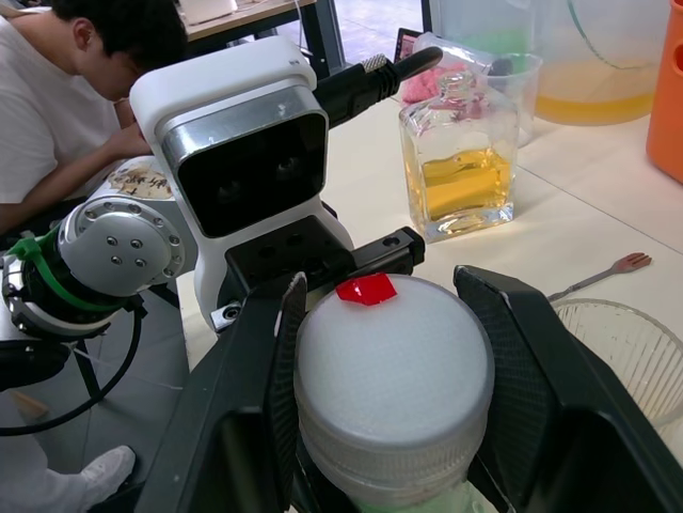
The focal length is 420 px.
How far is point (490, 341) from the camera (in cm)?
8.0
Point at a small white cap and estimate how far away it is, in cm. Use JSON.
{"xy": [395, 374], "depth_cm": 7.3}
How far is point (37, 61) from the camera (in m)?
0.81
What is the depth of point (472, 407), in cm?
6.9
